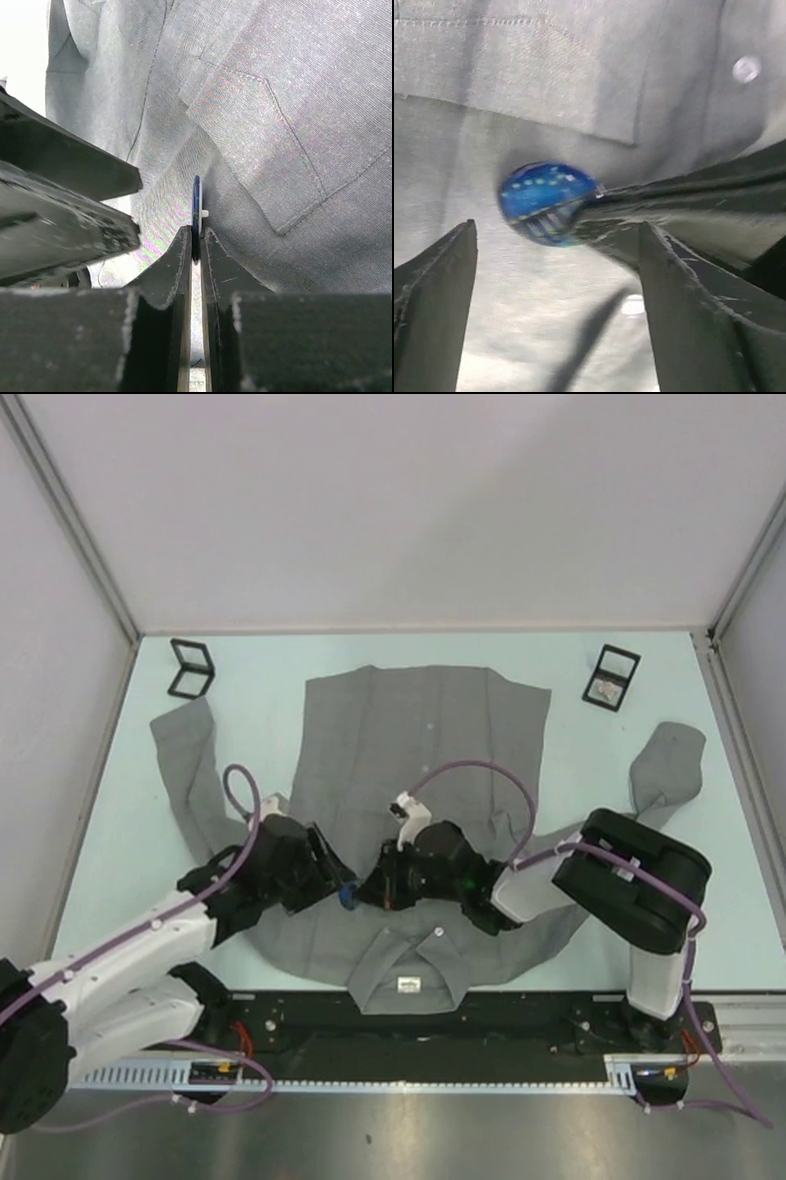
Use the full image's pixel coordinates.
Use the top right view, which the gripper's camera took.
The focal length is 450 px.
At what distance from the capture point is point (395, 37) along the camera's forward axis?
0.423ft

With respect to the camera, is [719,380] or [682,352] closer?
[719,380]

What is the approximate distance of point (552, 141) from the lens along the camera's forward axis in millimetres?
175

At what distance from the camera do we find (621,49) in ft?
0.596

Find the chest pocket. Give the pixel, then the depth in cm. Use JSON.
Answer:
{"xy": [524, 69], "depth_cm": 15.7}

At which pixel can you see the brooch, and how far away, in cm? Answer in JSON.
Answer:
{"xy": [548, 203], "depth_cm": 16.6}

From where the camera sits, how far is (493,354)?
0.193 m

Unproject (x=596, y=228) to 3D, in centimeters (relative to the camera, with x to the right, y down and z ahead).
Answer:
(0.2, 1.2, 16.8)

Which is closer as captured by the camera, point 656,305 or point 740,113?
point 656,305

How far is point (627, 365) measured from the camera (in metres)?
0.224

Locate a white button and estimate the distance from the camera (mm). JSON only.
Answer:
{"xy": [747, 69], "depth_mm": 230}

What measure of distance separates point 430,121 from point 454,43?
2.6cm

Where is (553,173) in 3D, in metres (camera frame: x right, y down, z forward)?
(-0.014, -0.008, 0.166)

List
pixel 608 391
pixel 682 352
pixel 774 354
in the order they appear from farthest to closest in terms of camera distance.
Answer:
pixel 608 391
pixel 682 352
pixel 774 354

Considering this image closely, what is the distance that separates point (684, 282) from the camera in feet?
0.313

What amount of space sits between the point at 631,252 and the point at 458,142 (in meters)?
0.075

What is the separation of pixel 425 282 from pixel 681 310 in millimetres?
54

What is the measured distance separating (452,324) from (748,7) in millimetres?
199

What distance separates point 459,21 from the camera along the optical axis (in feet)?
0.452

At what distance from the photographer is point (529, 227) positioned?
0.171m
